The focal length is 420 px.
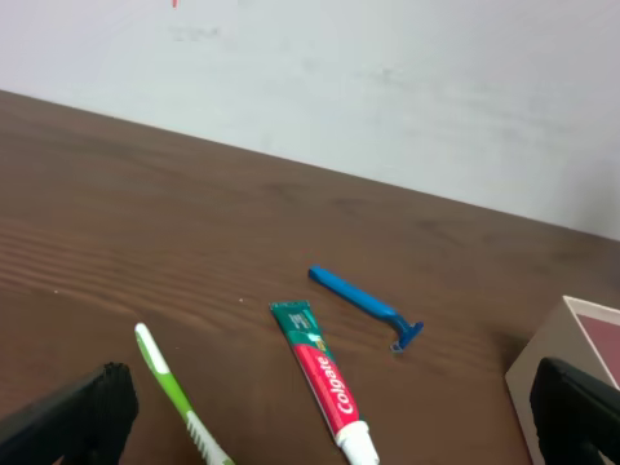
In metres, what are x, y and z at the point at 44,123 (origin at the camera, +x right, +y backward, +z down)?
(-0.334, -0.535, -0.137)

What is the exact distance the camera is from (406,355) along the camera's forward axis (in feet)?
1.116

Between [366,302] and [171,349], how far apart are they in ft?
0.536

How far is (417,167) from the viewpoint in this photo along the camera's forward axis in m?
0.605

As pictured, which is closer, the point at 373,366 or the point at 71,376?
the point at 71,376

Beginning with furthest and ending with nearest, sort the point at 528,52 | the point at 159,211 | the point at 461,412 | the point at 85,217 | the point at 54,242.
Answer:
the point at 528,52, the point at 159,211, the point at 85,217, the point at 54,242, the point at 461,412

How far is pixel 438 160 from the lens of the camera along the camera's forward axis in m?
0.598

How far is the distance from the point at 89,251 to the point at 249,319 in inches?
5.94

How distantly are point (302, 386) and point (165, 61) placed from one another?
46.1cm

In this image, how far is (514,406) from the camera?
1.041 ft

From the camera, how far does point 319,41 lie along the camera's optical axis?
526 millimetres

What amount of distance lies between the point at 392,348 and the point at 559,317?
127 millimetres

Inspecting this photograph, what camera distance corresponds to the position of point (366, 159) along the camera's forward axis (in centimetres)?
60.5

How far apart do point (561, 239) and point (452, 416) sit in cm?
42.7

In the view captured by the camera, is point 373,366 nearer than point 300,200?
Yes

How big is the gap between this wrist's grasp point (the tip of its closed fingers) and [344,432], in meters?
0.181

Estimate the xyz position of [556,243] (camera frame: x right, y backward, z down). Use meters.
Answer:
(0.355, -0.590, 0.016)

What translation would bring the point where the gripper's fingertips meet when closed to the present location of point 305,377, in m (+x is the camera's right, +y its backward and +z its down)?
(-0.005, -0.204, 0.070)

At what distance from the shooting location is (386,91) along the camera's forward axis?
0.551m

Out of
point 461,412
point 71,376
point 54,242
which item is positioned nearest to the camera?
point 71,376

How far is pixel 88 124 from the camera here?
0.560 m

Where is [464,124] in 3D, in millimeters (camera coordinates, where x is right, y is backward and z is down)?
(211, -566, -148)

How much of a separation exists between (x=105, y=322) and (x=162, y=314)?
0.038 m

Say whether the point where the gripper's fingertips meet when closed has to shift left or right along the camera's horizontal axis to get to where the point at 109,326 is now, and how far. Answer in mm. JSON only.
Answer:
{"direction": "left", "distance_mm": 144}

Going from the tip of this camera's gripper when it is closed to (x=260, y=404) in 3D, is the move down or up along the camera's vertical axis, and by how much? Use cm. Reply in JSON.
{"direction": "down", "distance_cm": 7.8}

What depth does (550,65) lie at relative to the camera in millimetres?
518

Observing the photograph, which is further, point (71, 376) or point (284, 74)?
point (284, 74)
